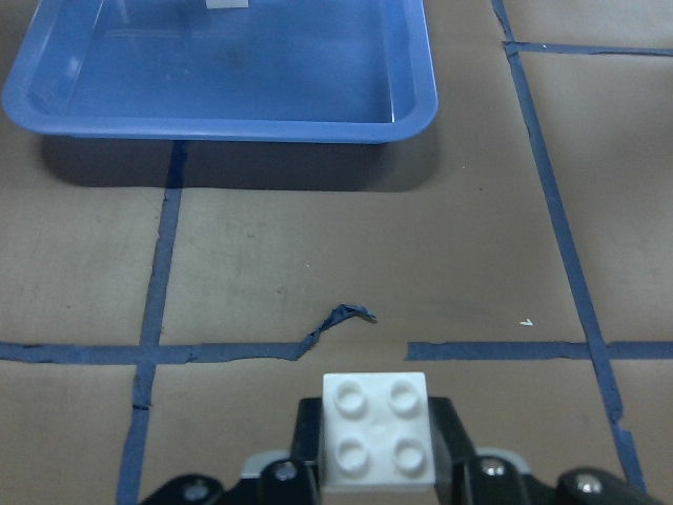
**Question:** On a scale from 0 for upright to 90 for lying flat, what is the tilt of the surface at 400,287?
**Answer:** Approximately 90°.

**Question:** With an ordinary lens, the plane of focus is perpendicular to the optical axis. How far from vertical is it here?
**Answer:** Approximately 62°.

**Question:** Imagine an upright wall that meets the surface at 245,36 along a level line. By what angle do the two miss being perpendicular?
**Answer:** Approximately 0°.

